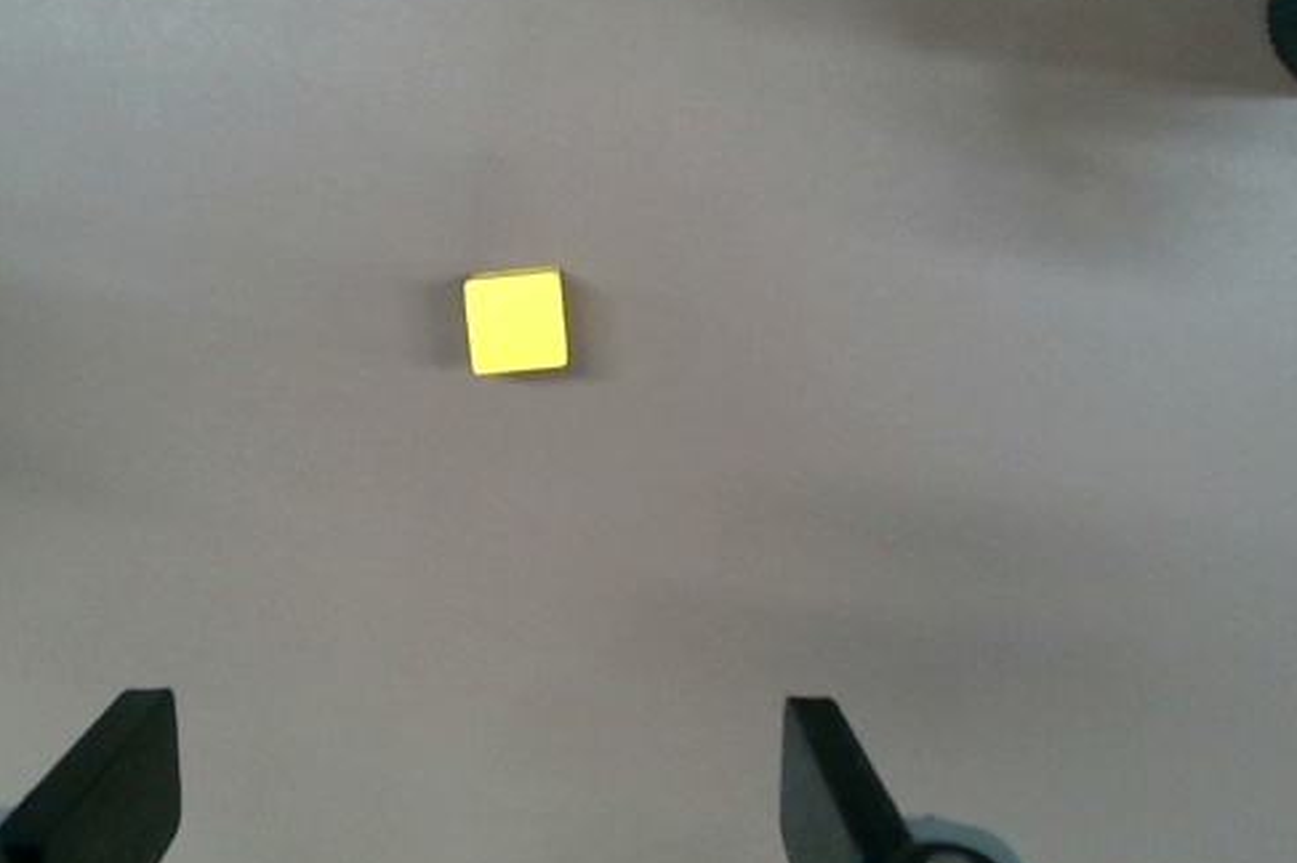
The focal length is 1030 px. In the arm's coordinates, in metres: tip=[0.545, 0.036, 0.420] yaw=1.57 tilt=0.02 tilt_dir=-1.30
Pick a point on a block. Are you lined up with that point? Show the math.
Block: pixel (518, 331)
Going straight down, the gripper lands at: (549, 361)
Offset right in the image ≈ -0.015 m
Offset up in the image ≈ 0.022 m
Image right, in the arm's axes = (cos(yaw), sin(yaw)) = (cos(1.57), sin(1.57)) = (0.001, 1.000)
Image up, in the arm's axes = (-sin(yaw), cos(yaw)) = (-1.000, 0.001)
Move = offset right × image right + offset up × image up = -0.015 × (0.001, 1.000) + 0.022 × (-1.000, 0.001) = (-0.022, -0.015) m
Target = tip + move = (0.545, 0.036) + (-0.022, -0.015) = (0.523, 0.021) m
Length of the move = √((-0.022)² + (-0.015)²) = 0.027 m
Lined up (within 0.02 m)? 0.027 ≥ 0.02, so no
